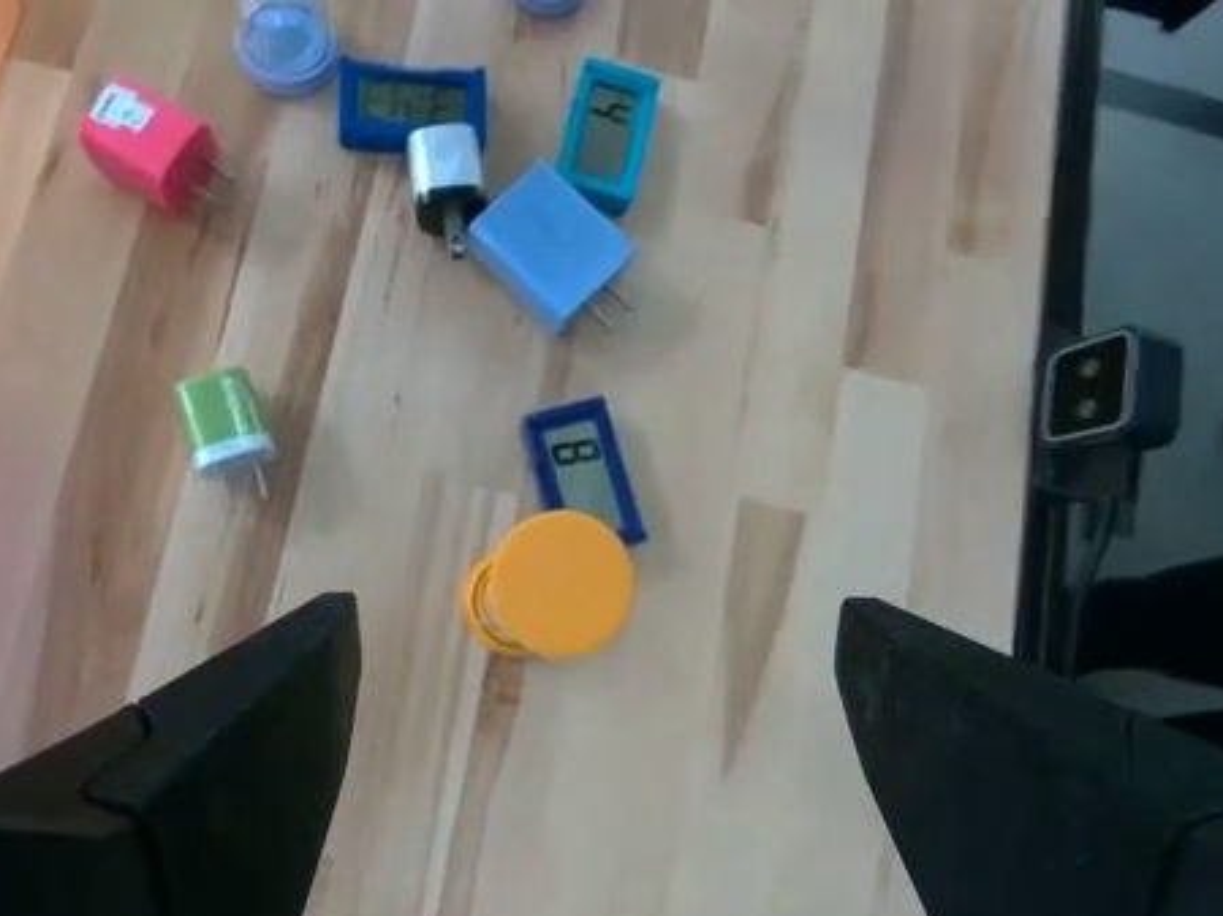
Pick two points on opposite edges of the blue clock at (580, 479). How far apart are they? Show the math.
True size ≈ 3.8 cm
Endpoints: (538, 492), (627, 465)
Size in the image = √((627 − 538)² + (492 − 465)²) = 93 px
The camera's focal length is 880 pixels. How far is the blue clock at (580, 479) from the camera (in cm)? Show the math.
Distance from the camera = focal length × true size / size in the image = 880 × 3.8 / 93 = 36.0 cm
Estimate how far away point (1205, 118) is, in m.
1.519
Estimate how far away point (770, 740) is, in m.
0.364
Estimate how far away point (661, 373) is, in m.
0.383
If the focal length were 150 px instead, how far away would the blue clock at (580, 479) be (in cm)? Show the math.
Distance from the camera = focal length × true size / size in the image = 150 × 3.8 / 93 = 6.1 cm
